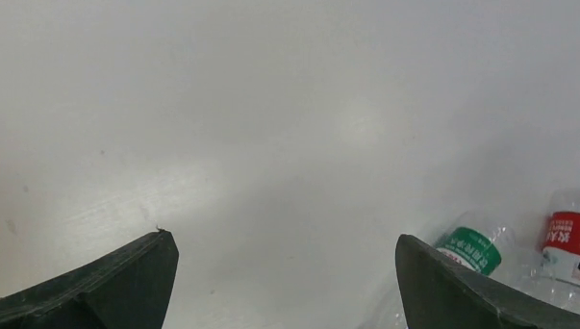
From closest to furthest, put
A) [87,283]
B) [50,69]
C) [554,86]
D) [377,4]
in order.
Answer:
[87,283]
[50,69]
[377,4]
[554,86]

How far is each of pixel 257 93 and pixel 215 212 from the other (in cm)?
13.7

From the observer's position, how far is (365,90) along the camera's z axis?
1.649 ft

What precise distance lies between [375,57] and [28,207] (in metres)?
0.406

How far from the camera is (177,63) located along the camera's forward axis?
44.4 cm

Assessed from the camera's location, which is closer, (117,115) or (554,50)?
(117,115)

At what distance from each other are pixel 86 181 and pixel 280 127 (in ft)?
0.672

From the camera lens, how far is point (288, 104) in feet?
1.551

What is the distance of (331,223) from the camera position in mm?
469

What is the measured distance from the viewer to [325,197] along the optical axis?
1.546 ft

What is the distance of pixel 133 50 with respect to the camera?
0.434 metres

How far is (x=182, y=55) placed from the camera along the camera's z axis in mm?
447

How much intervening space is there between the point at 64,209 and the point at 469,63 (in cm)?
50.7

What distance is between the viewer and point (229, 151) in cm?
44.8

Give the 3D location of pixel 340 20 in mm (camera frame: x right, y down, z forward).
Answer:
(59, -169, 505)

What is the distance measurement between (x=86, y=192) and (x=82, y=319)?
13.91 inches

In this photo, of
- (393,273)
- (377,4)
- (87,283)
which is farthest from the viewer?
(377,4)

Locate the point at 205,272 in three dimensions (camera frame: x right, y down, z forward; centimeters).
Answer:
(-8.7, 11.2, 42.5)

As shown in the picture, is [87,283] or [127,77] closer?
[87,283]

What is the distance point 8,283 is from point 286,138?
0.303m

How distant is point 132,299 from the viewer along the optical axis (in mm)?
110

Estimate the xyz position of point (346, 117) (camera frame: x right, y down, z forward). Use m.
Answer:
(0.066, -0.054, 0.492)

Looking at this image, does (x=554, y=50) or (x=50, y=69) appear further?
(x=554, y=50)
